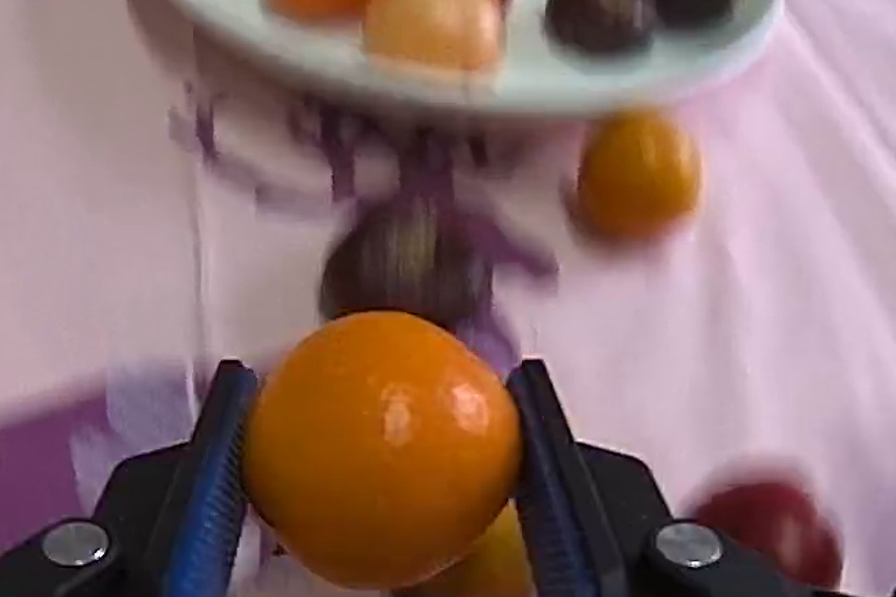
<question>Which is the far one, the small red tomato at <767, 516> or the small fruit at <378, 466>? Return JSON.</question>
<answer>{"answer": "small red tomato"}</answer>
<question>check: width of the small fruit at <378, 466> < 2 in? Return JSON.</question>
<answer>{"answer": true}</answer>
